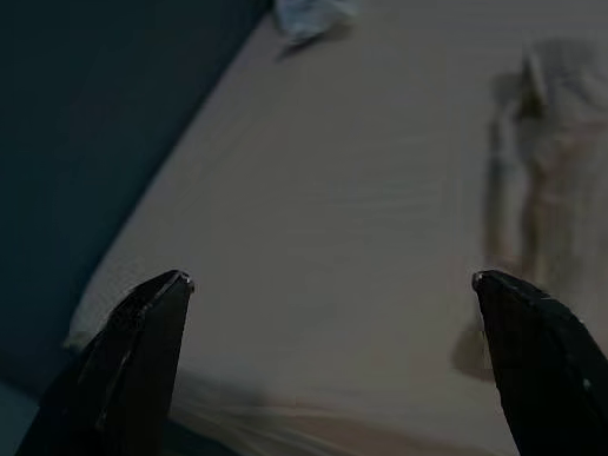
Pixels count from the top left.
the pillow located at [560, 154] depth estimate (inches) = 16.8
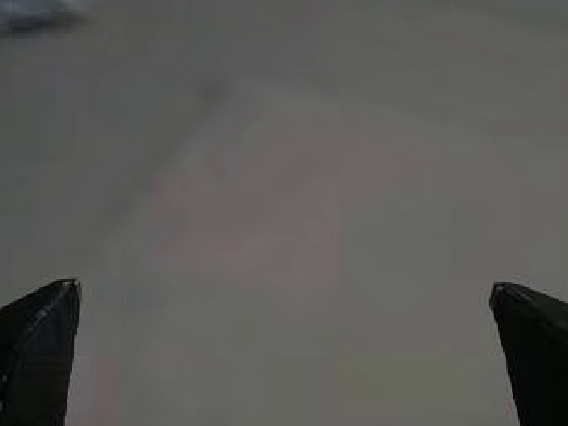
the pillow located at [266, 254] depth estimate (inches) = 16.0
